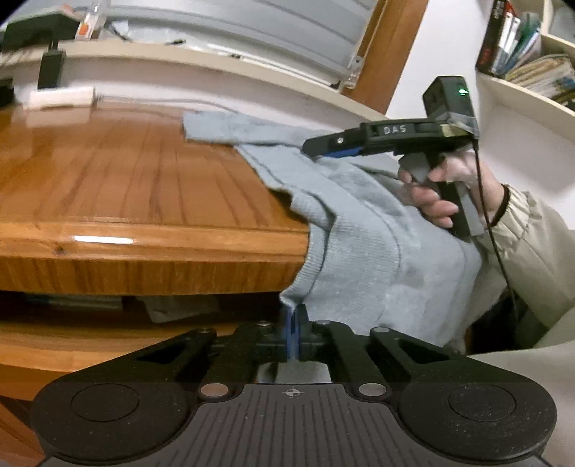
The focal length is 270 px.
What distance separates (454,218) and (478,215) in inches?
1.41

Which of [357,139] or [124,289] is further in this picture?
[357,139]

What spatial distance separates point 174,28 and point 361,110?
0.452 m

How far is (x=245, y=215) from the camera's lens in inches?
6.02

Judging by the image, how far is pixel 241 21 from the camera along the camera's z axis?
41.9 cm

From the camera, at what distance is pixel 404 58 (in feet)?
1.685

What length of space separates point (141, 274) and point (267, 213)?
0.083 metres

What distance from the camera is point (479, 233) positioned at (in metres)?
0.264

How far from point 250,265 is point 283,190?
6.9cm

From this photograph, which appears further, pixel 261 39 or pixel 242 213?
pixel 261 39

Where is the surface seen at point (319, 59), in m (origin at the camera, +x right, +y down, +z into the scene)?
(0.067, -0.444, 0.538)

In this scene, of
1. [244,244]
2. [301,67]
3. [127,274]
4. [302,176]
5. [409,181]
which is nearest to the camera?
[127,274]

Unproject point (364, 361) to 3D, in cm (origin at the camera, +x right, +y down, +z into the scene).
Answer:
(2.1, 3.4, 7.3)

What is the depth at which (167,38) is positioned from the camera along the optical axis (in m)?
0.357

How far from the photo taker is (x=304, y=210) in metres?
0.161

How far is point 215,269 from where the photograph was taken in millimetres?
129

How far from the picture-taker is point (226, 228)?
136 mm
